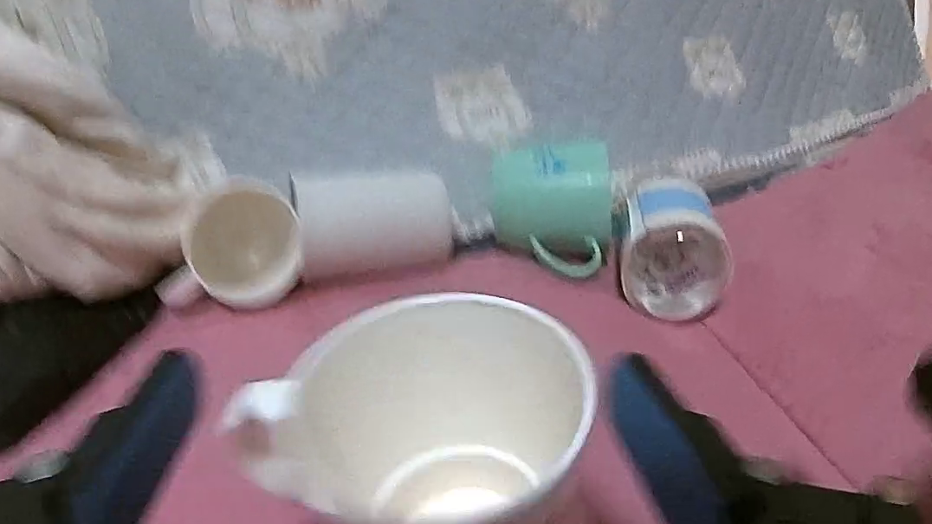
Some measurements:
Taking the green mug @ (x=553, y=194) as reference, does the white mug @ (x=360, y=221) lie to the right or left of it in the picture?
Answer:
left
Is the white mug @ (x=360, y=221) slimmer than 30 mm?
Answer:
Nope
